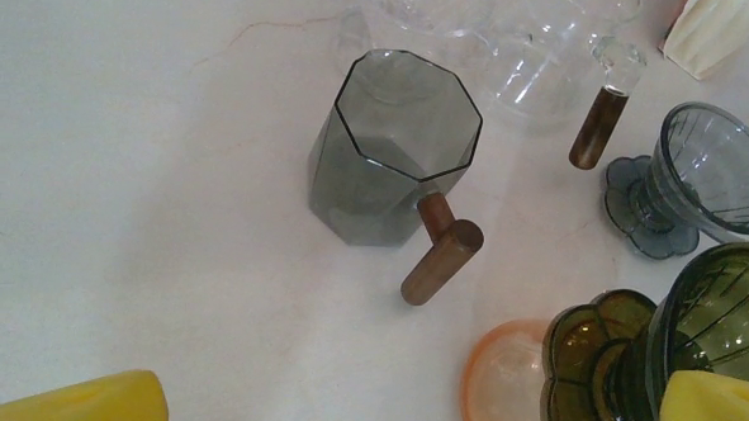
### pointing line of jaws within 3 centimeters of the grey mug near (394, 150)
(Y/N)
Y

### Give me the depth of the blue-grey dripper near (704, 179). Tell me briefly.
Somewhere near 39.5 centimeters.

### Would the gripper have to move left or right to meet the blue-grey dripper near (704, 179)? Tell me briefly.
Right, judging by the image.

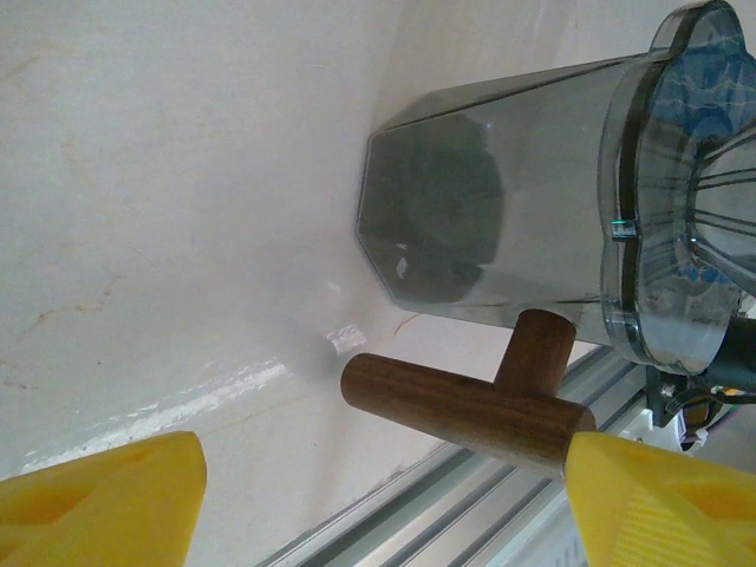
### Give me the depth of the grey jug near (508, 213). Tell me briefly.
Somewhere near 12.6 centimeters.

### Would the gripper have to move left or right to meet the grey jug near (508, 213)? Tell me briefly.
Right, judging by the image.

